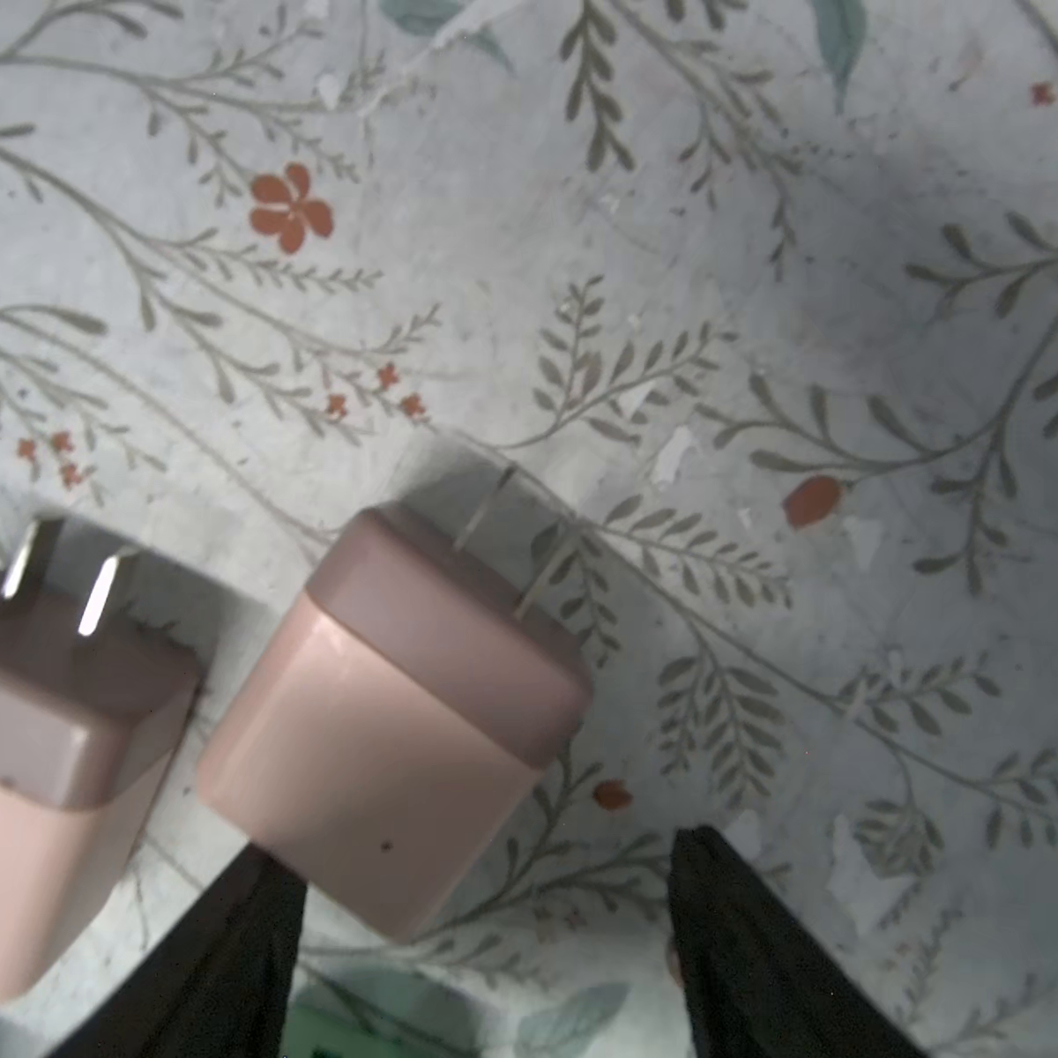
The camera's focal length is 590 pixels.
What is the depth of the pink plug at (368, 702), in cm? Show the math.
Real size ≈ 4.0 cm
Opposite edges: (274, 633), (514, 810)
Size in the image = √((514 - 274)² + (810 - 633)²) = 298 px
Distance = focal length · real size / size in the image = 590 · 4.0 / 298 = 7.9 cm
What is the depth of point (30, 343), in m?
0.104
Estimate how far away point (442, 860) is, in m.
0.082
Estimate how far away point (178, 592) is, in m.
0.106
